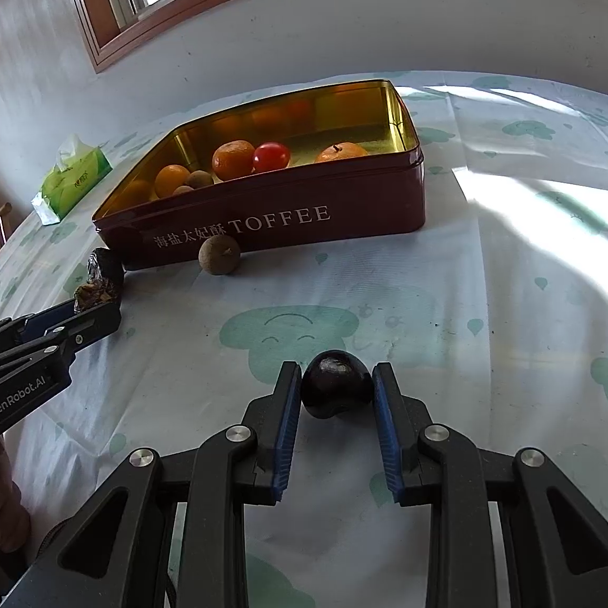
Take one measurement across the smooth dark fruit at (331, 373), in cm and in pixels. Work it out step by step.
True span ≈ 2.3 cm
Edge pixels: (324, 351), (343, 411)
Span in the image = √((343 − 324)² + (411 − 351)²) = 63 px
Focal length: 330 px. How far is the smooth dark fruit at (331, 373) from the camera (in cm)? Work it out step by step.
Depth = focal length × true span / span in the image = 330 × 2.3 / 63 = 12.0 cm
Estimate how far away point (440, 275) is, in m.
0.159
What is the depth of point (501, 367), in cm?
12.1
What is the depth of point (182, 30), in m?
0.519
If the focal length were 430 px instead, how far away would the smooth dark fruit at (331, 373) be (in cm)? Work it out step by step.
Depth = focal length × true span / span in the image = 430 × 2.3 / 63 = 15.7 cm
